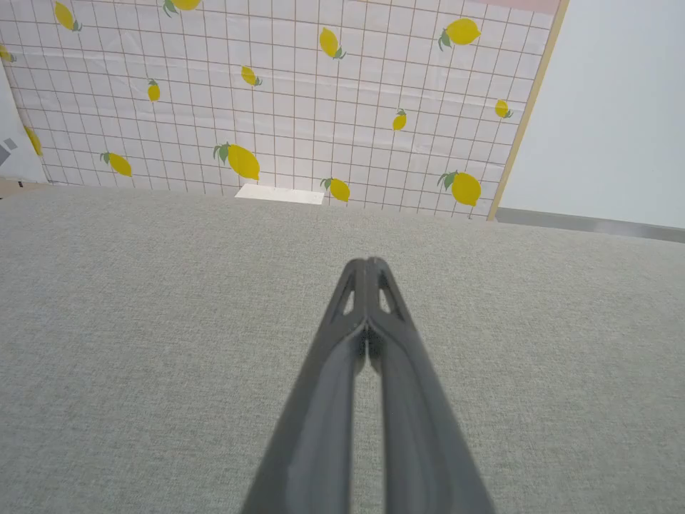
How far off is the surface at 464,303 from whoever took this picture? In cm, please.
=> 29 centimeters
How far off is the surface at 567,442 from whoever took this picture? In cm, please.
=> 20 centimeters
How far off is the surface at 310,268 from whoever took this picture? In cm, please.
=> 31 centimeters
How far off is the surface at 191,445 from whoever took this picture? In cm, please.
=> 18 centimeters
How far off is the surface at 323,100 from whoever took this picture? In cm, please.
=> 81 centimeters
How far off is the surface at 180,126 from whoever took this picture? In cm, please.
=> 87 centimeters
